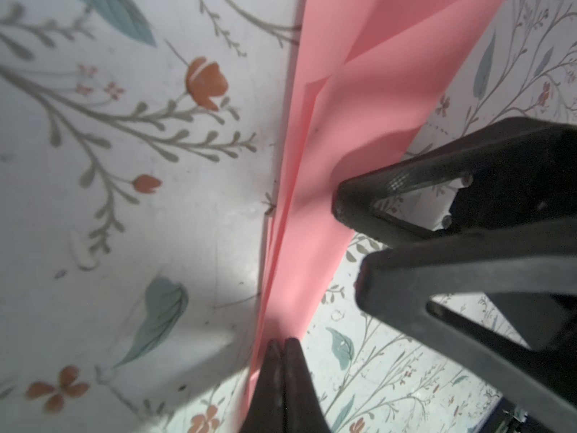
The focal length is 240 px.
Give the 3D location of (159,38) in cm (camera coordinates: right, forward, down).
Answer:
(-3.2, 5.9, -4.1)

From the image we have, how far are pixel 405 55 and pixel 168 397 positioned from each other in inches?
5.77

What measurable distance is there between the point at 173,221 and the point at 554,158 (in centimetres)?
13.2

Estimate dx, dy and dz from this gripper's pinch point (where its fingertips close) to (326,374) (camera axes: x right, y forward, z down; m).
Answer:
(0.021, 0.028, 0.024)

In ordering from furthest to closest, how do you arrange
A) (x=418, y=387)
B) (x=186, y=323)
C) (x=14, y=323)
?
(x=418, y=387) > (x=186, y=323) > (x=14, y=323)

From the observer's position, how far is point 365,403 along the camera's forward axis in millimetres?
147

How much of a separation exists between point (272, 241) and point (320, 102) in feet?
0.160

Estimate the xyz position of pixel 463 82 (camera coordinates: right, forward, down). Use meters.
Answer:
(0.091, 0.125, -0.065)

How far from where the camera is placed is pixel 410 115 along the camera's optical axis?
10.6 cm

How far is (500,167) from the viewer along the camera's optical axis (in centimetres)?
9.0

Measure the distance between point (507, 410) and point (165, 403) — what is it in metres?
0.413

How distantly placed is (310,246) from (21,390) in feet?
0.296

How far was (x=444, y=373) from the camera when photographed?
199 mm

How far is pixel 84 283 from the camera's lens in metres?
0.063

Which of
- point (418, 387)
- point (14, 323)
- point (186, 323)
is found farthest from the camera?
point (418, 387)

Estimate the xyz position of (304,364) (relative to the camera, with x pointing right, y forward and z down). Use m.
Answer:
(0.005, 0.079, 0.045)

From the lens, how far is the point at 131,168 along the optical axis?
63 mm

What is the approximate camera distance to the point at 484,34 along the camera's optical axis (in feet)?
0.409

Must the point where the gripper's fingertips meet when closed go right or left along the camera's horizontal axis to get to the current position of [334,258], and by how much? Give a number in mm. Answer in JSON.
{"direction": "right", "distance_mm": 22}

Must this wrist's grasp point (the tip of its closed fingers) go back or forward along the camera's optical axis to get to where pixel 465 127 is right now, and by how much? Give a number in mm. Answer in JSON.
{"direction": "forward", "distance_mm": 41}

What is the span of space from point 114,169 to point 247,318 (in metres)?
0.063

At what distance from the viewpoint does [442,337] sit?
60 millimetres

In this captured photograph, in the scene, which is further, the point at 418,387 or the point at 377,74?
the point at 418,387

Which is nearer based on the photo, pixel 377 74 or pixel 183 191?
pixel 183 191

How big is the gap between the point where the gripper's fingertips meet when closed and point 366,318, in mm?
55

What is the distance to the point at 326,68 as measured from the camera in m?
0.082

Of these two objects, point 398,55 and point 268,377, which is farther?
point 398,55
